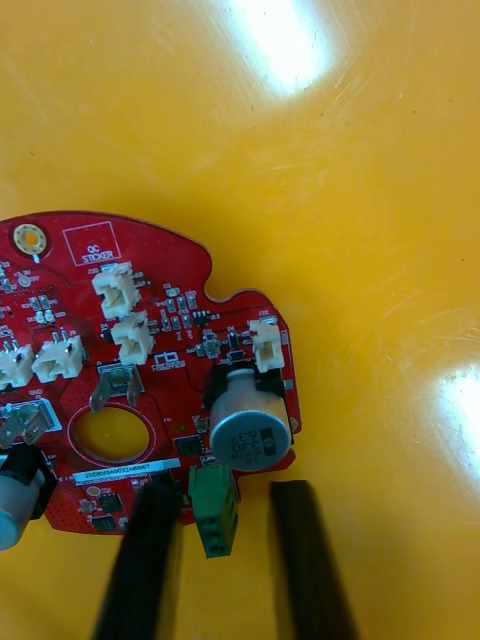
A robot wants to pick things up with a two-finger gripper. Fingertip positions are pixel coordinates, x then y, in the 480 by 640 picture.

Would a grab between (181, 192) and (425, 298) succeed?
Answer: No

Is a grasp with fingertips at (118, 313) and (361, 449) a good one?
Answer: Yes

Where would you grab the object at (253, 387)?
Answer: [[151, 428], [359, 358]]

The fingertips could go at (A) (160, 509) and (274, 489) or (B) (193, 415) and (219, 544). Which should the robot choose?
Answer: A

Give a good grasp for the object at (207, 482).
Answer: [[158, 510], [276, 484]]

